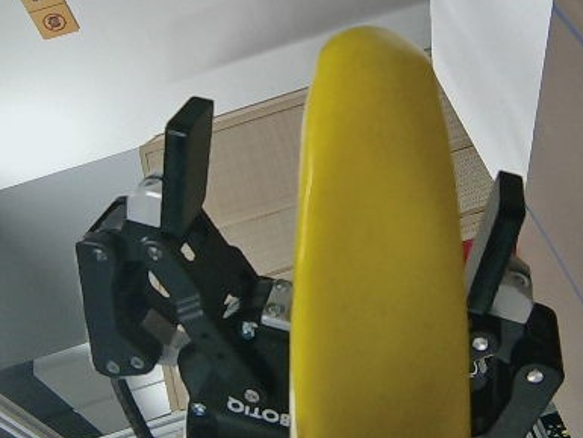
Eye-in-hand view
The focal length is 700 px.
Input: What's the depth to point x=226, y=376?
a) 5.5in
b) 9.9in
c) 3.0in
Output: b) 9.9in
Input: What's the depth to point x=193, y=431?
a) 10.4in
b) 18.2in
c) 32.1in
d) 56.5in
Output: a) 10.4in
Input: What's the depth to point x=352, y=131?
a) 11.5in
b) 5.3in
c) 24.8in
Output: b) 5.3in
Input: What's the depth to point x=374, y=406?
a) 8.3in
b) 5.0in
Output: b) 5.0in
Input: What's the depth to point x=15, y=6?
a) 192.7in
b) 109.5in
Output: b) 109.5in
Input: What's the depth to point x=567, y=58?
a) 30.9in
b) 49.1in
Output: a) 30.9in
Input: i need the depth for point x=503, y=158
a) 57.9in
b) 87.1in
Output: a) 57.9in
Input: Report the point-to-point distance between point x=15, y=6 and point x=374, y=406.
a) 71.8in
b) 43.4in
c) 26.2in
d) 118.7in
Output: d) 118.7in
